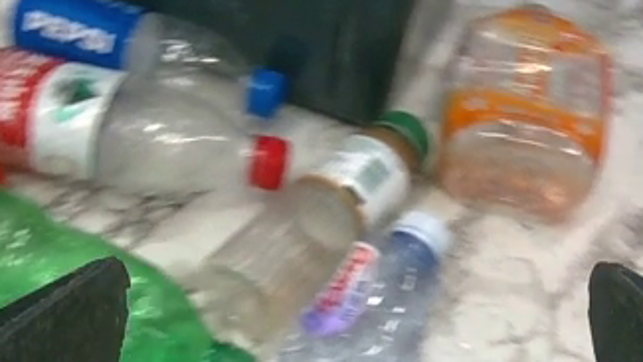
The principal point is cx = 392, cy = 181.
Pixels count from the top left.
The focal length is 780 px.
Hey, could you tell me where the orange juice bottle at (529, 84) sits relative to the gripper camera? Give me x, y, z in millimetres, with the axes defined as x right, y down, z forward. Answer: 89, -64, 507
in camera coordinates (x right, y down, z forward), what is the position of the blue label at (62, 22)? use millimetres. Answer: -203, -98, 474
